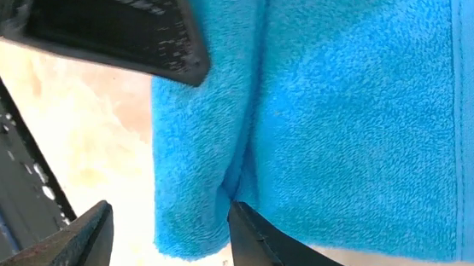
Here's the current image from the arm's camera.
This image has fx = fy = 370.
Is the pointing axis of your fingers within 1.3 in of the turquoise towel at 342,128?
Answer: No
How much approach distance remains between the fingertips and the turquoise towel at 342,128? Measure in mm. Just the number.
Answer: 29
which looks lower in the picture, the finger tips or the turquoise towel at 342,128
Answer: The finger tips
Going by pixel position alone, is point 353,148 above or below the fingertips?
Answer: Above
